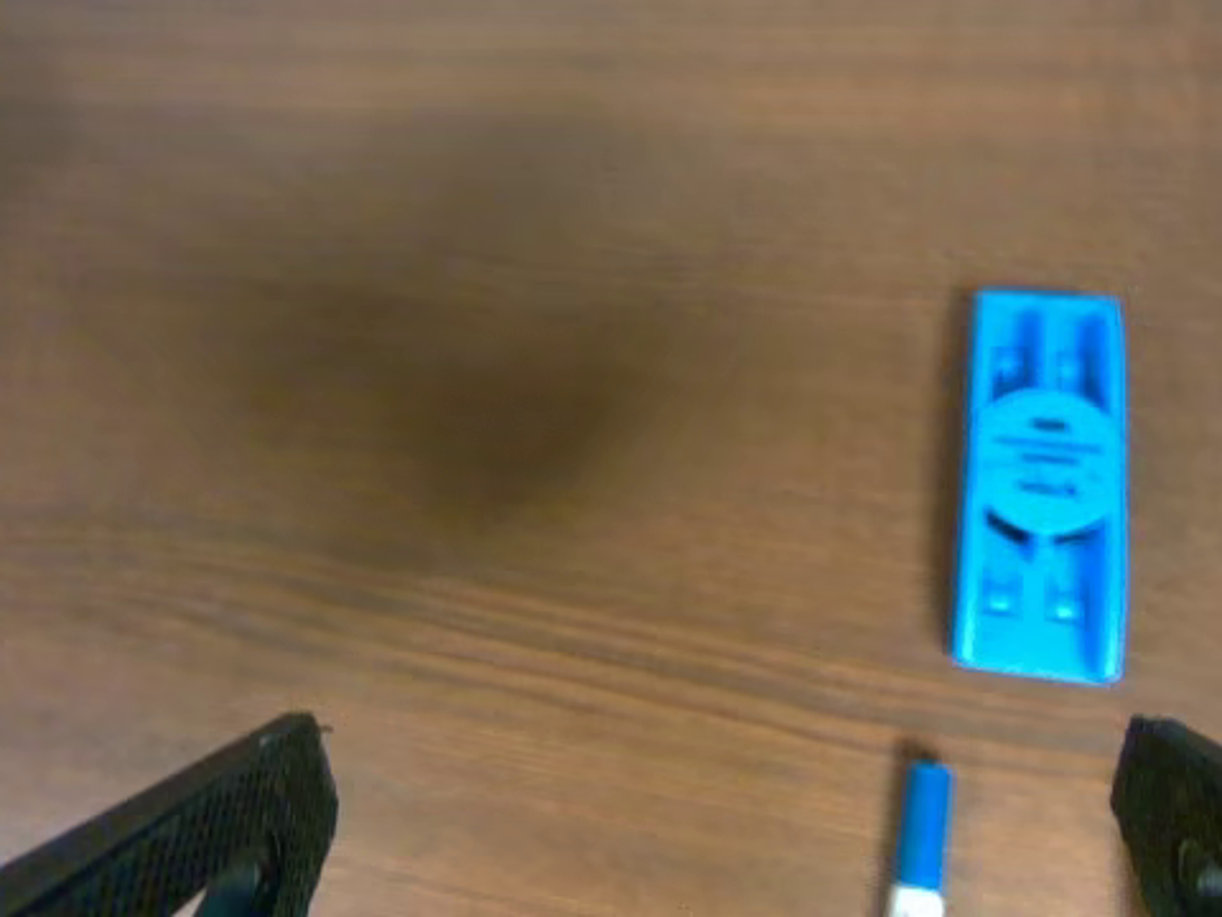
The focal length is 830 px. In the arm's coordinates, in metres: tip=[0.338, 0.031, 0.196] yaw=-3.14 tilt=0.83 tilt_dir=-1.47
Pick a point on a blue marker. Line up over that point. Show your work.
Blue marker: pixel (922, 844)
Spot straight below the gripper: (793, 787)
Offset right in the image ~ 0.042 m
Offset up in the image ~ -0.017 m
Image right, in the arm's axes = (cos(yaw), sin(yaw)) = (cos(-3.14), sin(-3.14)) = (-1.000, -0.002)
Image up, in the arm's axes = (-sin(yaw), cos(yaw)) = (0.002, -1.000)
Move = offset right * image right + offset up * image up = 0.042 * (-1.000, -0.002) + (-0.017) * (0.002, -1.000) = (-0.042, 0.017) m
Target = tip + move = (0.338, 0.031) + (-0.042, 0.017) = (0.296, 0.048) m
Length of the move = sqrt((-0.042)**2 + 0.017**2) = 0.045 m
Lined up before moving (within 0.02 m)? 0.045 >= 0.02, so no
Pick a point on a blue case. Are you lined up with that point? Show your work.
Blue case: pixel (1039, 589)
Spot straight below the gripper: (793, 787)
Offset right in the image ~ 0.089 m
Offset up in the image ~ 0.066 m
Image right, in the arm's axes = (cos(yaw), sin(yaw)) = (cos(-3.14), sin(-3.14)) = (-1.000, -0.002)
Image up, in the arm's axes = (-sin(yaw), cos(yaw)) = (0.002, -1.000)
Move = offset right * image right + offset up * image up = 0.089 * (-1.000, -0.002) + 0.066 * (0.002, -1.000) = (-0.089, -0.066) m
Target = tip + move = (0.338, 0.031) + (-0.089, -0.066) = (0.249, -0.035) m
Length of the move = sqrt((-0.089)**2 + (-0.066)**2) = 0.111 m
Lined up (within 0.02 m)? 0.111 >= 0.02, so no
